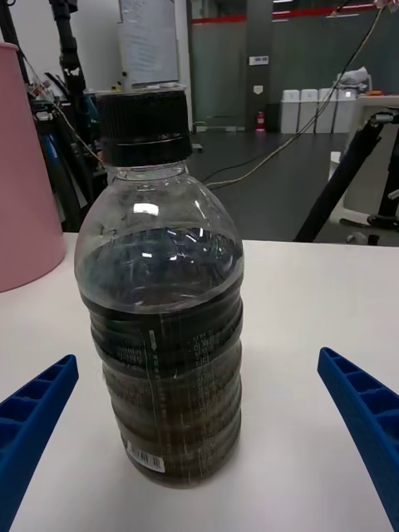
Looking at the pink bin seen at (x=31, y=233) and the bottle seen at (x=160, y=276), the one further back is the pink bin.
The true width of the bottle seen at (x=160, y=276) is 6.1 centimeters.
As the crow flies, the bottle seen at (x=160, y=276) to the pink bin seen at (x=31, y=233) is 28.8 centimeters.
